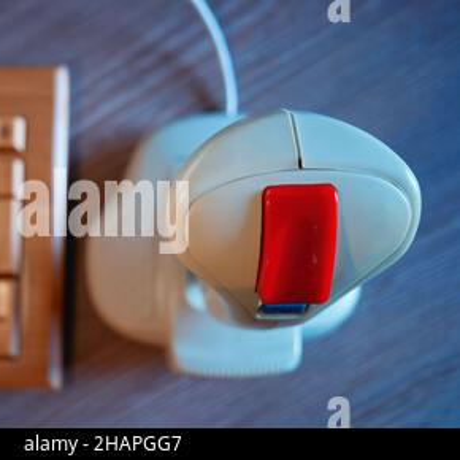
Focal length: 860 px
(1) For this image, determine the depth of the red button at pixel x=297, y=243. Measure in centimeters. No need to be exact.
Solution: 31 centimeters.
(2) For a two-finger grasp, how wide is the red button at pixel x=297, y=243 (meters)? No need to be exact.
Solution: 0.03 meters.
